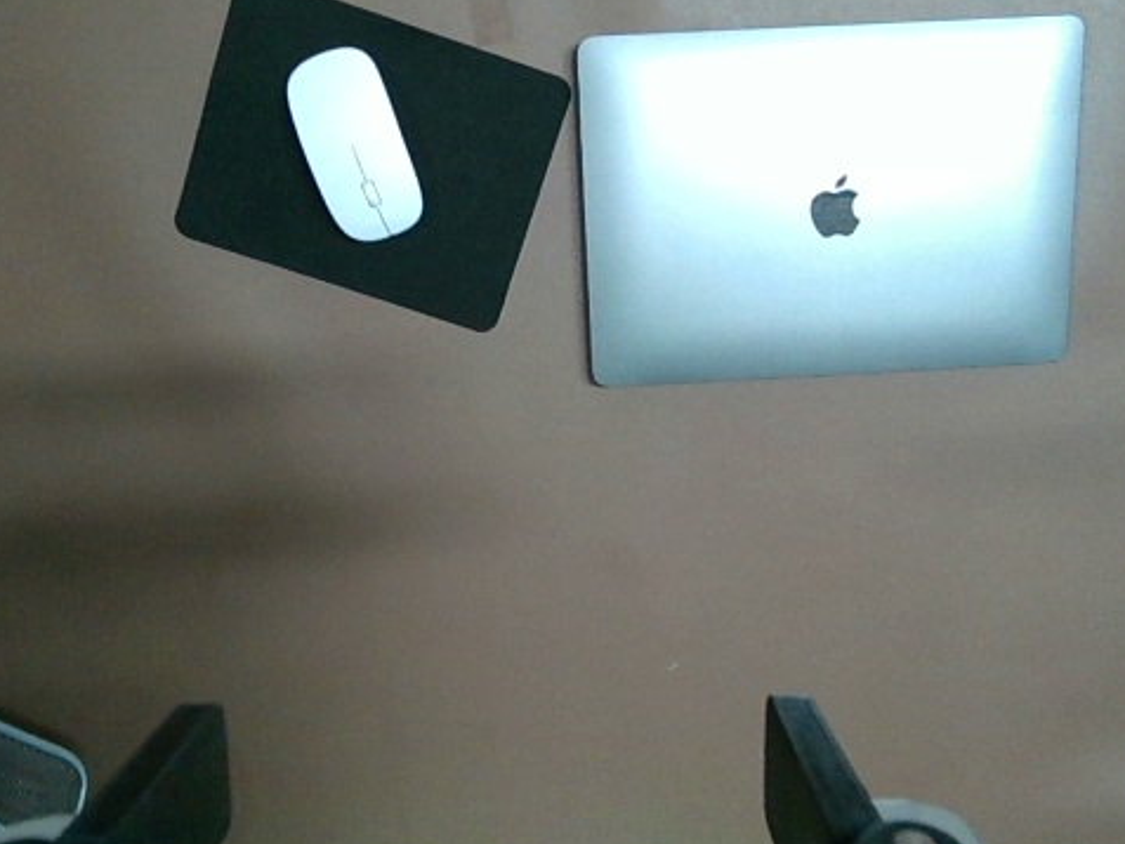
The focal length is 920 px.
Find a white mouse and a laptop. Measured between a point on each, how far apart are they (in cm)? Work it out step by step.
White mouse: at (354, 152), depth ~ 52.9 cm
Laptop: at (817, 201), depth ~ 55.5 cm
Difference in the image plane ~ 27.6 cm
Depth difference = 55.5 - 52.9 = 2.6 cm
Total distance = sqrt(difference in the image plane**2 + depth difference**2) = sqrt(27.6**2 + 2.6**2) = 27.7 cm
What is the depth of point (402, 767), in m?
0.634
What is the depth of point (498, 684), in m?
0.623
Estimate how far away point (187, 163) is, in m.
0.549
